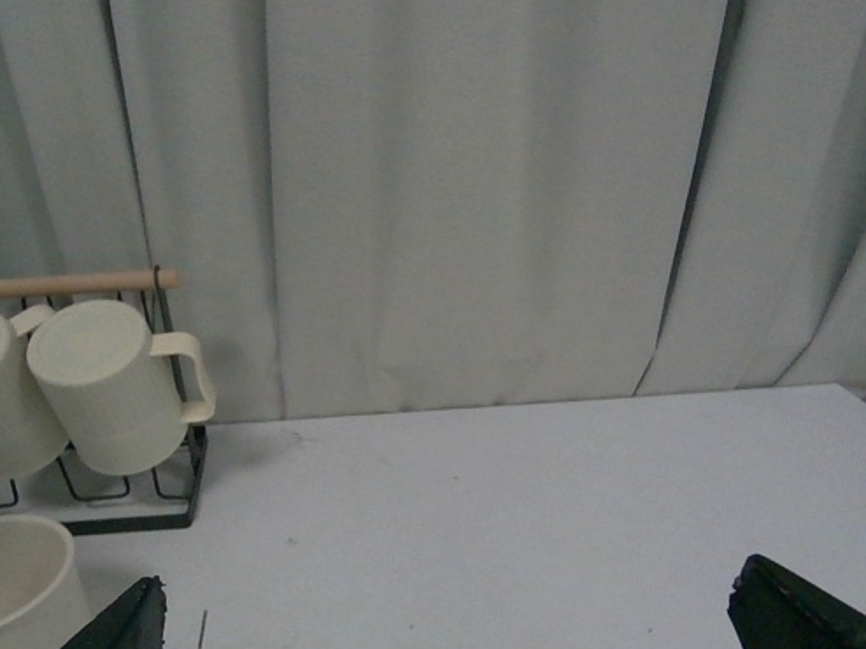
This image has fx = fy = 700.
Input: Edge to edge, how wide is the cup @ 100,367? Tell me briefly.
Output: A gripper closing on the cup @ 100,367 needs an opening of about 0.098 m.
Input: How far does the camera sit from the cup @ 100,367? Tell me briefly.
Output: The z-distance from the camera to the cup @ 100,367 is 0.419 m.
